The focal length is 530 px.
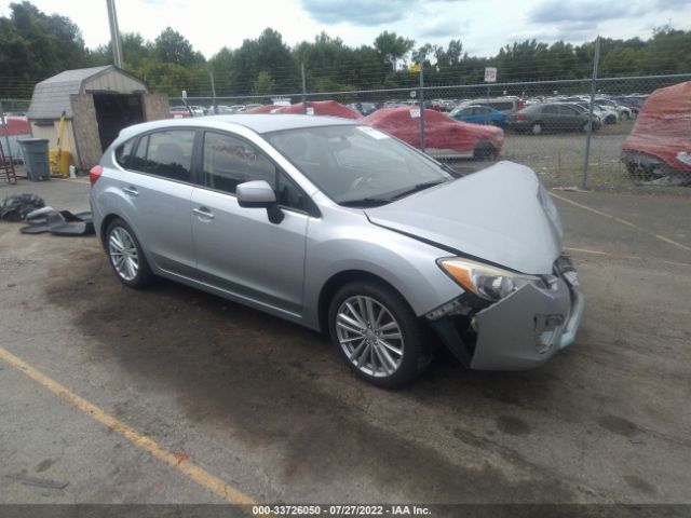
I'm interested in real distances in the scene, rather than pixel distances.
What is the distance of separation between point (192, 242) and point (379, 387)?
6.22ft

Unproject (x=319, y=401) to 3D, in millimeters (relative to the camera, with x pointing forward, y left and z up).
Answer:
(3246, 162, -874)

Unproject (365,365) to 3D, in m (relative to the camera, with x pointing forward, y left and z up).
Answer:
(3.39, -0.13, -0.68)

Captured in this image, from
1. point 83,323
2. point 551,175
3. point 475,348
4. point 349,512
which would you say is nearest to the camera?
point 349,512

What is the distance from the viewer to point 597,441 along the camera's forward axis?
111 inches

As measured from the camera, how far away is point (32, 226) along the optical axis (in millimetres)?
7684

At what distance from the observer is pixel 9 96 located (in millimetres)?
31812

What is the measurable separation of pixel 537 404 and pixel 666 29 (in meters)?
22.6

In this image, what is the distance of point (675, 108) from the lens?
9281 millimetres

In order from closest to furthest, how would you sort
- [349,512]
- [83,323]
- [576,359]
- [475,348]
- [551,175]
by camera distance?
[349,512], [475,348], [576,359], [83,323], [551,175]

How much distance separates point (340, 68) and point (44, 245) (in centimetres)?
1791

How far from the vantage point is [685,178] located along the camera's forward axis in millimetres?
9258

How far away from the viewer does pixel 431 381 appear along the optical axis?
134 inches

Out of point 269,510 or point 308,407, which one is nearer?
point 269,510

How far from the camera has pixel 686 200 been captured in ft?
28.1

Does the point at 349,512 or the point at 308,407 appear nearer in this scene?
the point at 349,512

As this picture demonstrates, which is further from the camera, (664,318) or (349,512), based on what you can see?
(664,318)

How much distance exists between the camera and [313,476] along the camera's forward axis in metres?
2.62

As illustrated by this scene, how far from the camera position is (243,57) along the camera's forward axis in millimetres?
50438

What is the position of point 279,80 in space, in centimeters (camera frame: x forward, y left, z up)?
(2853, 356, 959)

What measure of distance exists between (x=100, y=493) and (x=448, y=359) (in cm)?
221

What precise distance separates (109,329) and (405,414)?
2606 mm

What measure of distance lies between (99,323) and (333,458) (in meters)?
2.67
